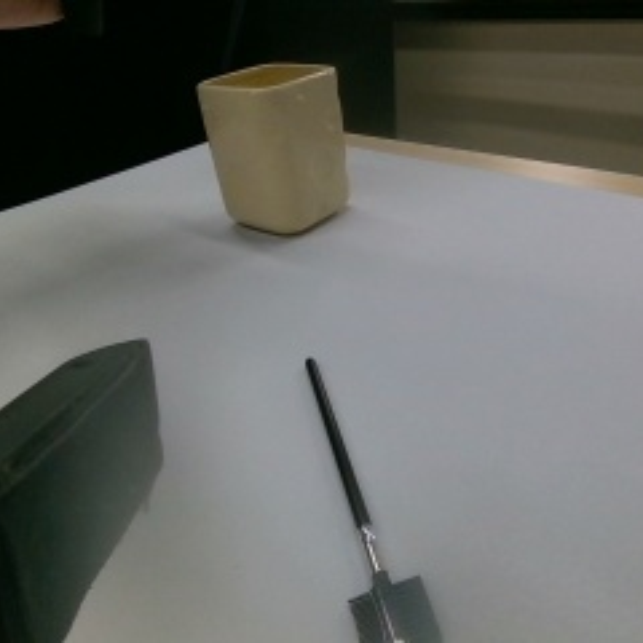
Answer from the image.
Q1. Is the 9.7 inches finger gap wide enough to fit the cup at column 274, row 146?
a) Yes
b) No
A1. a) Yes

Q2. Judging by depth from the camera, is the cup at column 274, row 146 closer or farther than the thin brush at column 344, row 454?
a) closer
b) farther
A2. b) farther

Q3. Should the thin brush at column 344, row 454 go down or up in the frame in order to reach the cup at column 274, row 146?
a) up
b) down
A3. a) up

